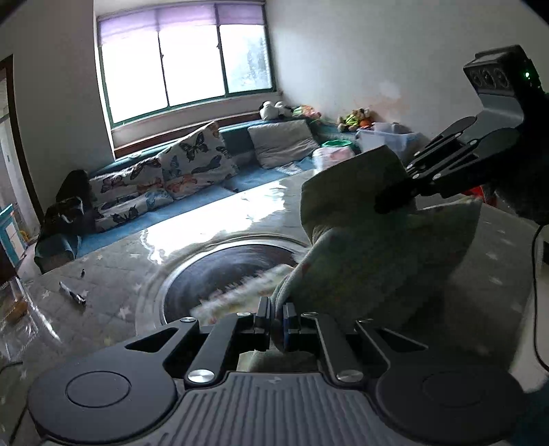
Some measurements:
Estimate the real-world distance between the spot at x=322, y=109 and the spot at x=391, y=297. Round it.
Around 2.7 m.
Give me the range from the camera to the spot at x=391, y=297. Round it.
Around 0.2 m.
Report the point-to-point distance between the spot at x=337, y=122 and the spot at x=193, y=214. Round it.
Around 2.1 m.
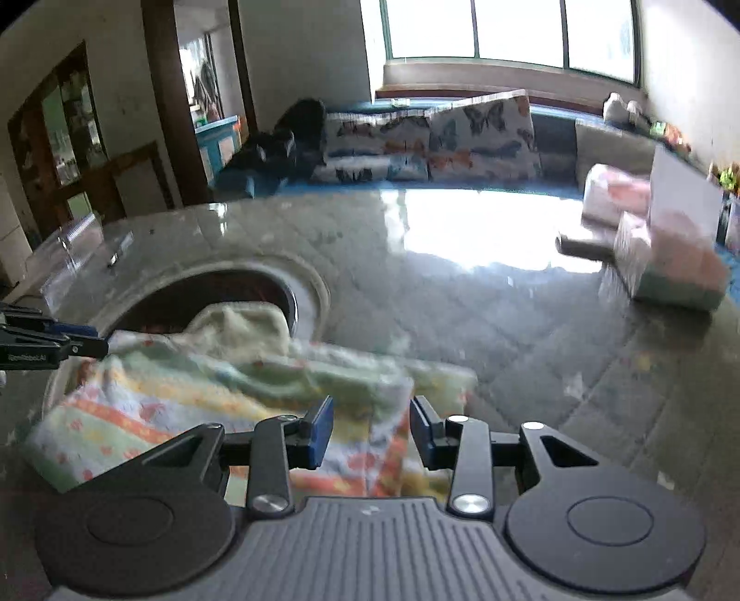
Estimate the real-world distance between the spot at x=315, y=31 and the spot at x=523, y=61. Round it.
Around 1.5 m.
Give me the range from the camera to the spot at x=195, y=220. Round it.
Around 0.5 m.
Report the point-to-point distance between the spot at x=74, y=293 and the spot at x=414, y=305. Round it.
Around 0.5 m.
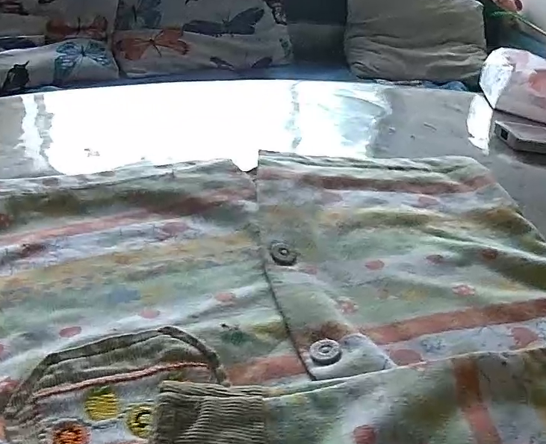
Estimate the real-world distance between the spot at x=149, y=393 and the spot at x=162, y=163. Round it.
Around 0.2 m.
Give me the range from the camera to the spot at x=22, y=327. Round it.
Around 0.2 m.
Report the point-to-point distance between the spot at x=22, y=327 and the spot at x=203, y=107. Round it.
Around 0.3 m.
